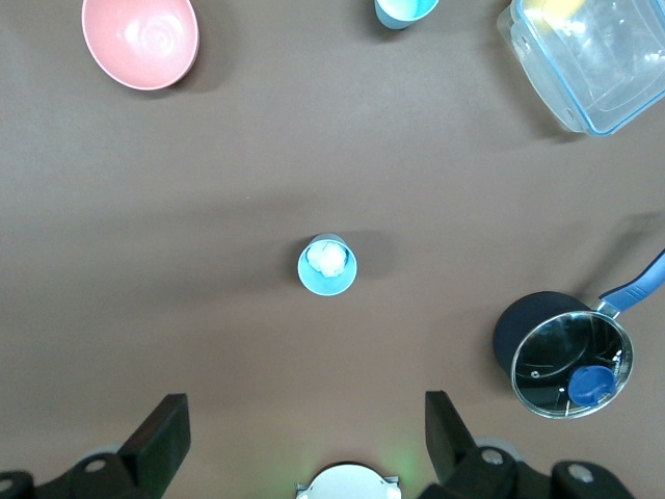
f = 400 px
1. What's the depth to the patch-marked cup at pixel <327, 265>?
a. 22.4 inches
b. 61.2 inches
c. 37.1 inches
a
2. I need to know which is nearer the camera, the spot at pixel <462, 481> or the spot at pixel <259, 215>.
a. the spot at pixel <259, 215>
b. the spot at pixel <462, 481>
b
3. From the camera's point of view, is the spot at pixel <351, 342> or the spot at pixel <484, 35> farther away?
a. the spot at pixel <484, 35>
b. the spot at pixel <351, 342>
b
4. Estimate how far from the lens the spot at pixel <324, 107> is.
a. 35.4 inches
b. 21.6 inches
b
